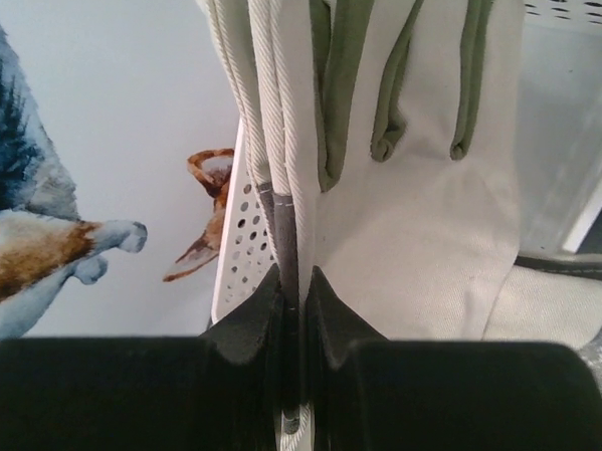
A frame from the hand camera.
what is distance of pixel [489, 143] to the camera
roughly 18.0 centimeters

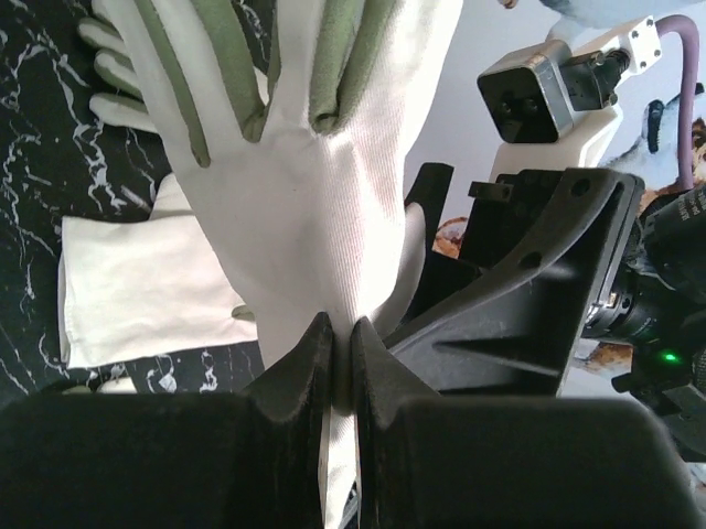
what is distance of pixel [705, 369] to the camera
roughly 22.0 centimeters

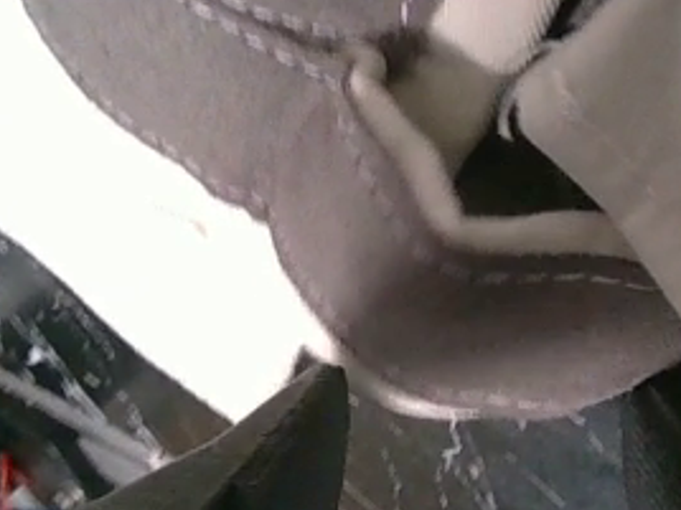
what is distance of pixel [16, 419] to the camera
roughly 42.0 centimeters

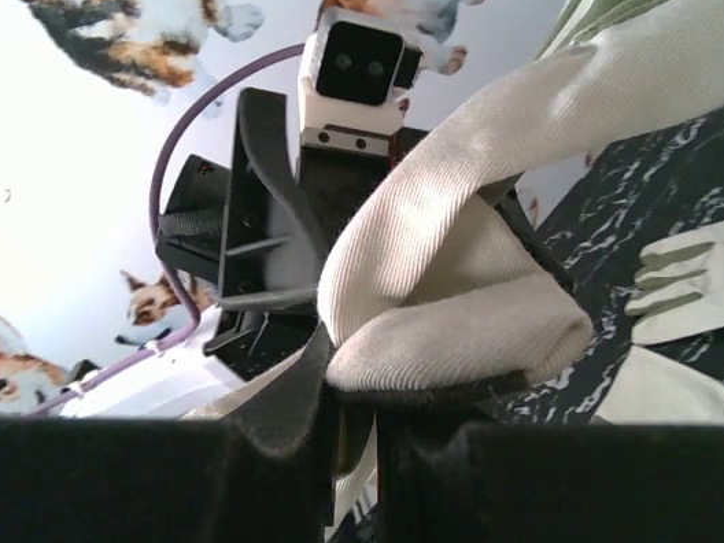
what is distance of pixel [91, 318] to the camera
roughly 79.7 centimeters

